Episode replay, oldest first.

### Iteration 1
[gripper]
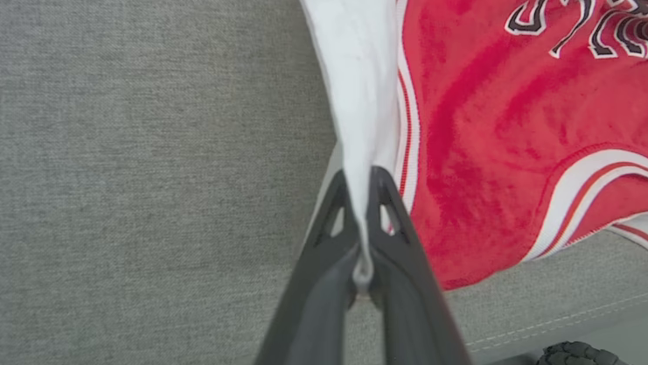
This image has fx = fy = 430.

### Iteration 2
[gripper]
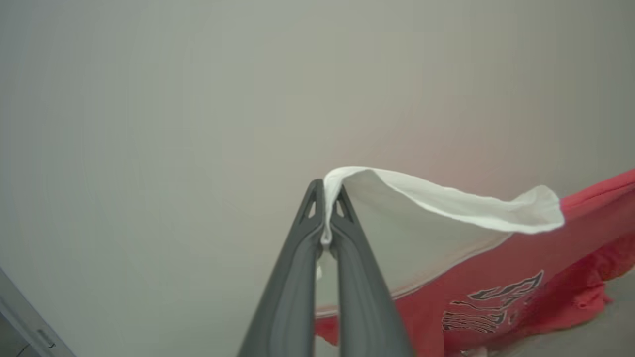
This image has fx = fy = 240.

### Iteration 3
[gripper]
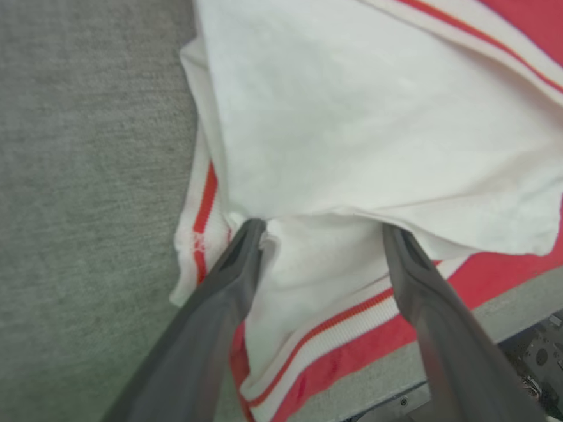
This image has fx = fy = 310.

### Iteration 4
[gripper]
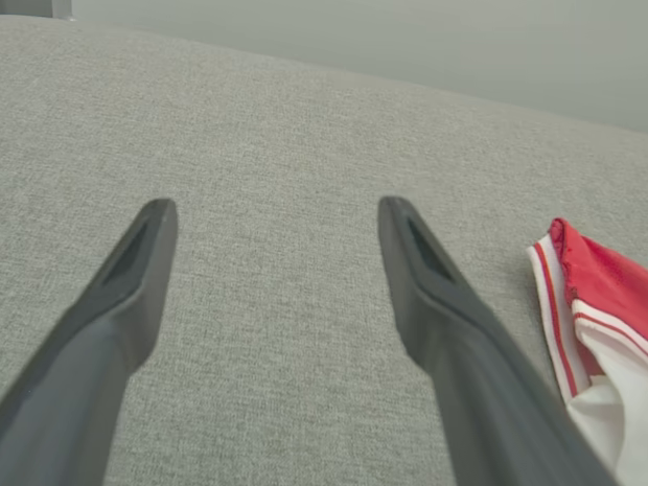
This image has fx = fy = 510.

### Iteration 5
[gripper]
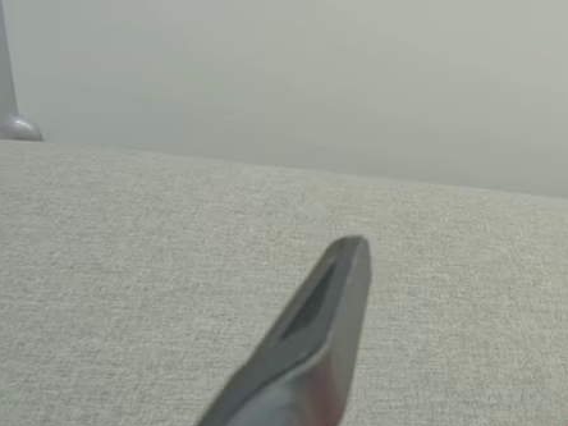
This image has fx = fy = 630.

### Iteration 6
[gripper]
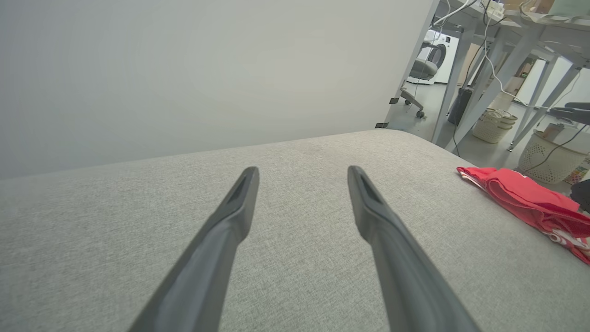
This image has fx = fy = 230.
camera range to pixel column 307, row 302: 17 cm.
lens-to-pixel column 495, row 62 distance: 110 cm.
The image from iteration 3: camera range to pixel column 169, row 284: 10 cm.
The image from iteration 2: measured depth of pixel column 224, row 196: 32 cm.
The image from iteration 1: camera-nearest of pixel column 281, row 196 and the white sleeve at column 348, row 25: The white sleeve at column 348, row 25.
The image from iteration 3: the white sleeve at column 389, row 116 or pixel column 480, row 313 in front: The white sleeve at column 389, row 116.
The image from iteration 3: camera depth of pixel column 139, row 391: 6 cm.
